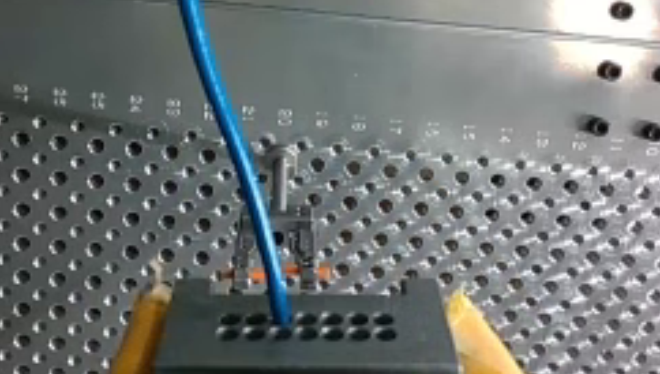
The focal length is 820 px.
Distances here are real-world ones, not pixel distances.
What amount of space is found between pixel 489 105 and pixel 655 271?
0.14m

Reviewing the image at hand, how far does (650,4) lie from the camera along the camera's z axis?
433mm

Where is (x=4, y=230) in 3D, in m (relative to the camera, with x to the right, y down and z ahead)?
(-0.181, 0.024, 0.449)

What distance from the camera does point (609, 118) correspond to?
1.473 ft

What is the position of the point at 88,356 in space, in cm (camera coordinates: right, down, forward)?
(-14.1, 9.9, 47.3)

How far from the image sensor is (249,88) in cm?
43.4

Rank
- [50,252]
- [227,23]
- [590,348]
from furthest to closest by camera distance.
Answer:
[590,348], [50,252], [227,23]

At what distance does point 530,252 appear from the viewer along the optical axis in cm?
46.9

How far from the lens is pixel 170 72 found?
42.9 centimetres

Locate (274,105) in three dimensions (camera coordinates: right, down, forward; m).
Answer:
(-0.030, -0.044, 0.437)

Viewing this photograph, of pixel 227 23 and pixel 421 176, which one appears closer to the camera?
pixel 227 23

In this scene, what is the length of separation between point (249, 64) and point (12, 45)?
4.83 inches

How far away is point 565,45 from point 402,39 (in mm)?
85

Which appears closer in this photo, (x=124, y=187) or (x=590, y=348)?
(x=124, y=187)

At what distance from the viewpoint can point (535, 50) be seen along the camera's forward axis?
43.6 cm

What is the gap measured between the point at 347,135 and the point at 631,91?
152 millimetres

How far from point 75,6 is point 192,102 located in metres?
0.08

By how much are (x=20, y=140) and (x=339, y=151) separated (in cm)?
17.3

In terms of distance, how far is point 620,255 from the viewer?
0.47 meters

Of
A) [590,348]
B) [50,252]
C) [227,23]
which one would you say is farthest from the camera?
[590,348]

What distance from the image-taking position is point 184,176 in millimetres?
446

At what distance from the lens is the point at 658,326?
486 mm
